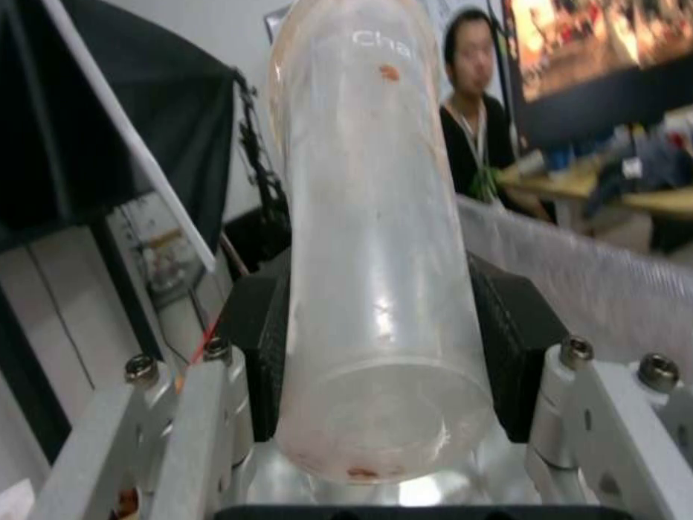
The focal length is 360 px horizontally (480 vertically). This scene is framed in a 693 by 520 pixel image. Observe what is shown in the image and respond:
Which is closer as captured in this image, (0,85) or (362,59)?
(362,59)

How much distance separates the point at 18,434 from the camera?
2.444 ft

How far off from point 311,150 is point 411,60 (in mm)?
47

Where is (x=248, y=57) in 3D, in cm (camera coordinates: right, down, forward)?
(-65.1, -101.3, 240.0)

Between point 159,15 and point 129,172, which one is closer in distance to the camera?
point 129,172

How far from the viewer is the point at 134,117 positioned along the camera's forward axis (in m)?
0.98

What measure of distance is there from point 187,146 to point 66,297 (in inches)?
17.27

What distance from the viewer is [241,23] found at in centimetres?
235.7

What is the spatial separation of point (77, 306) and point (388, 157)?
3.545 ft

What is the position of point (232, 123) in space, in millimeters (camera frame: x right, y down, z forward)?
(-378, -340, 1194)

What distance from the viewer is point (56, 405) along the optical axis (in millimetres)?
739

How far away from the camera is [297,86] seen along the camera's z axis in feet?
0.44

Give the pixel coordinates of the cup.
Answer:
[375,235]

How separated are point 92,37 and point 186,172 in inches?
13.07

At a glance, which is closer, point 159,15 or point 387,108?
point 387,108

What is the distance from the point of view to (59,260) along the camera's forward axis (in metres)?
0.90

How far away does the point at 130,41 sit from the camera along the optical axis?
0.98 meters

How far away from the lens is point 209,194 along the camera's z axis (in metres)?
1.14
